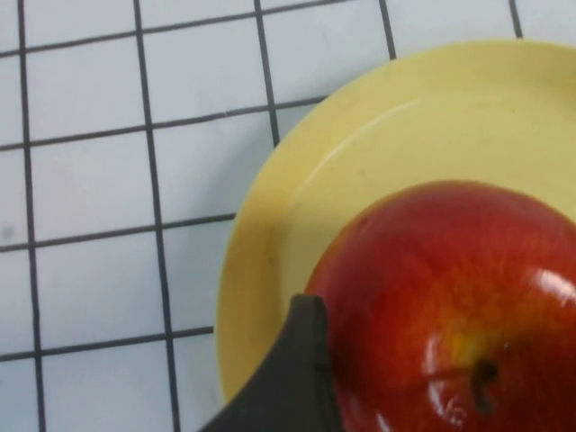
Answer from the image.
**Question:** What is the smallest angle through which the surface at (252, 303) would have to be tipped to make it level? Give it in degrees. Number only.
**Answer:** 43

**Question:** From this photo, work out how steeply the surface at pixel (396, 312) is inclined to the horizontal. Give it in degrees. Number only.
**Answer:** 14

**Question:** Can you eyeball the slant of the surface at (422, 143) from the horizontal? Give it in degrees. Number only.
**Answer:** 4

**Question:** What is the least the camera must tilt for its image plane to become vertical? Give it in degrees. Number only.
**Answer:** 77

